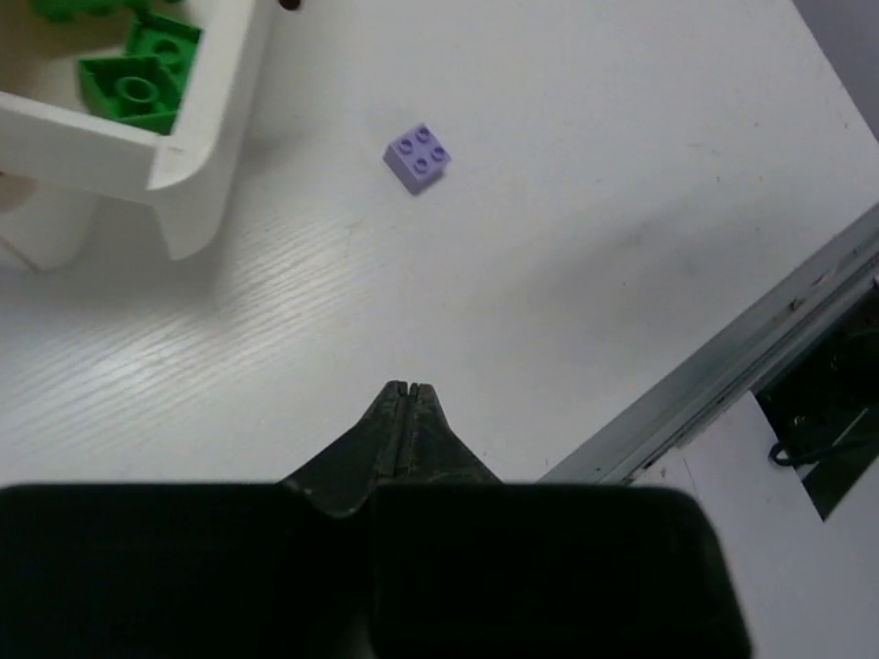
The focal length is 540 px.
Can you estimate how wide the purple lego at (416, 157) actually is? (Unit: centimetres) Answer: 3.5 cm
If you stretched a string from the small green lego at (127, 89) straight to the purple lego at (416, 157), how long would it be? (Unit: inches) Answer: 7.3 in
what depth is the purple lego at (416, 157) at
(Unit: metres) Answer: 0.355 m
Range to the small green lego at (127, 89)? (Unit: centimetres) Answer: 20.8 cm
